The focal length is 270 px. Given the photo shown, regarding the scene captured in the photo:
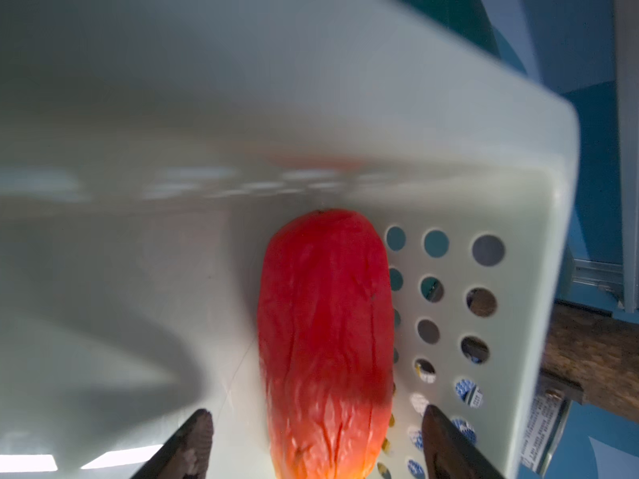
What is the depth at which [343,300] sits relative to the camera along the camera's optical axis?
3.32 inches

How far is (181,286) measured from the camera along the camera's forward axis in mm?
88

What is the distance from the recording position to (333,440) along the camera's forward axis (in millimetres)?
81

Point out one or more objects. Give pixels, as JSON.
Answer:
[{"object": "white perforated basket", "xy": [477, 186]}]

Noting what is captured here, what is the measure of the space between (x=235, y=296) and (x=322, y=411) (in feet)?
0.16

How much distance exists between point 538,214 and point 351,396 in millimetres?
70

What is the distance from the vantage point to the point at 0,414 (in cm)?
6.4

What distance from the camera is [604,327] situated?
0.17 metres

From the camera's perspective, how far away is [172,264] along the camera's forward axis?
8.6 centimetres

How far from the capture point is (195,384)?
0.09 meters

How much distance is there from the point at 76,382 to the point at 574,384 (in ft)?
0.81

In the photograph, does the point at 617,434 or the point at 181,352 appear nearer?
the point at 181,352

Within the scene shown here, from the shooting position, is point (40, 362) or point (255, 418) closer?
point (40, 362)

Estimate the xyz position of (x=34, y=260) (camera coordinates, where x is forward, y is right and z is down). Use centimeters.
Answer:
(6.7, -7.3, 0.5)

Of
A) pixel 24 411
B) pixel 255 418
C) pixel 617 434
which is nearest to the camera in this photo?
pixel 24 411

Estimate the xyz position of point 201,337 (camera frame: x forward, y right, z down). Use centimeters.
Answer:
(9.2, -4.2, 3.2)

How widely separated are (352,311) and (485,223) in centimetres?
4.5

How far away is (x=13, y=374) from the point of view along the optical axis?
6.5cm
